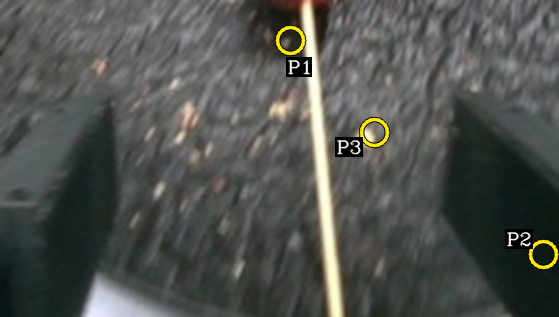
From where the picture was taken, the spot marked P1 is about 16.1 centimetres away.
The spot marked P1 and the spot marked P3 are 3.3 centimetres apart.
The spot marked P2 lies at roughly 8.2 centimetres from the camera.
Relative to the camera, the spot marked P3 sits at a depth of 15.4 centimetres.
